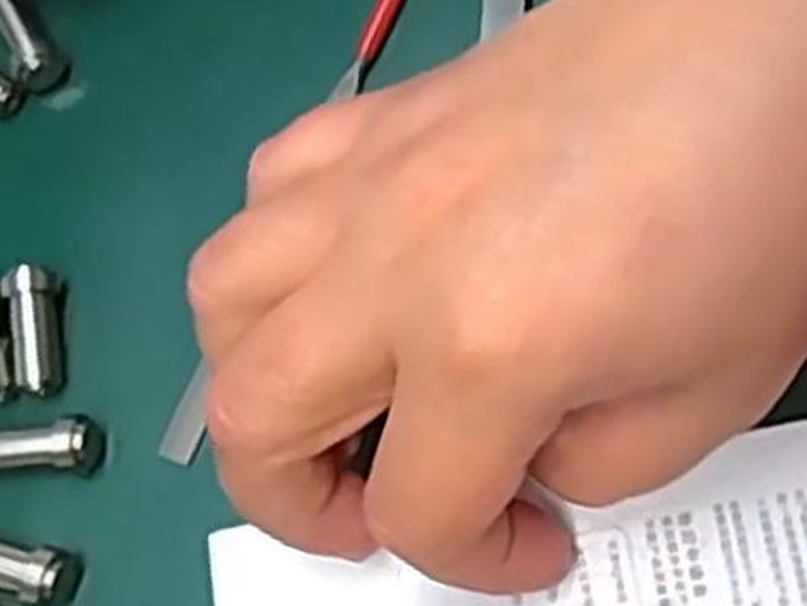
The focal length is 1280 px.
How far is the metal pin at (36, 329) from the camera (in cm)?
26.9
